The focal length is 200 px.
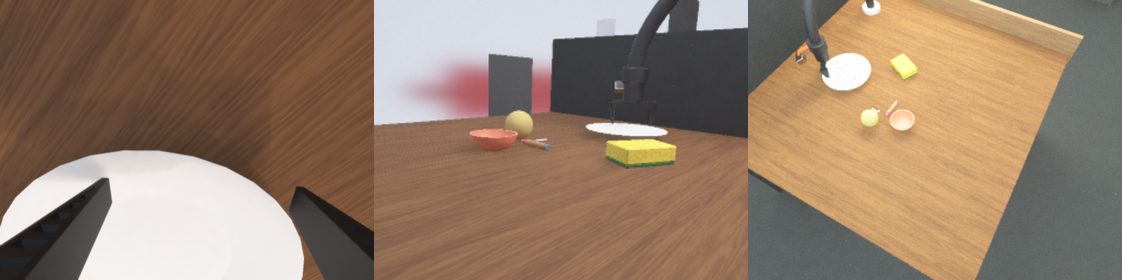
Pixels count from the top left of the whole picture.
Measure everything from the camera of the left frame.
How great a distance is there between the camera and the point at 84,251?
0.082 m

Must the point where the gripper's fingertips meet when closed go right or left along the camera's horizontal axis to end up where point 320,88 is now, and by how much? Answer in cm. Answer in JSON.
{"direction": "right", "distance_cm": 6.9}

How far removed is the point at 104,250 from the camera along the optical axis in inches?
6.14

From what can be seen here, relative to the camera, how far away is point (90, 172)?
0.361 feet

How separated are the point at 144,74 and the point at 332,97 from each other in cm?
10.9

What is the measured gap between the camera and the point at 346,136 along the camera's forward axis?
12.3 centimetres

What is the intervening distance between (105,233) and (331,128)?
172 millimetres

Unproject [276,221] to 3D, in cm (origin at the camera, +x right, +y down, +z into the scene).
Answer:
(5.5, 5.0, 12.1)

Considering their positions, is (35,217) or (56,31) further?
(35,217)

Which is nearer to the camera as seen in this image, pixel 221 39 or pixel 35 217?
pixel 221 39

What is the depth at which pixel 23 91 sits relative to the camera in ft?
0.372

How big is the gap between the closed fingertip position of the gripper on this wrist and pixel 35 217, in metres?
0.108

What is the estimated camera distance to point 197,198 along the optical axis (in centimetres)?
13.2

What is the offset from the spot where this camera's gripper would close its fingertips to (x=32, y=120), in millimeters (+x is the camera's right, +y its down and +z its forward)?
(-103, -42, 11)

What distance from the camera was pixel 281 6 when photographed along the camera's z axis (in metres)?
0.097

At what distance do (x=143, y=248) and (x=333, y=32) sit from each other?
0.188m

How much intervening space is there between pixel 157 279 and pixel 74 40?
0.617ft

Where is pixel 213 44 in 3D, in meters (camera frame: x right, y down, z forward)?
(0.014, -0.051, 0.104)

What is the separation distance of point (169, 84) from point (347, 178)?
13.5cm

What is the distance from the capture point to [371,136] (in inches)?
4.84

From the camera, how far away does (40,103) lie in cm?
11.6

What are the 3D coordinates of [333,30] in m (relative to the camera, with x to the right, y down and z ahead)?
(0.076, -0.057, 0.101)

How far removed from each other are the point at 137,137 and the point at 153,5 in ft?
0.238

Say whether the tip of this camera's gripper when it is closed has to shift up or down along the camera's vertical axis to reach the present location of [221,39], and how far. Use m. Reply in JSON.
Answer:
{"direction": "up", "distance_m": 0.083}
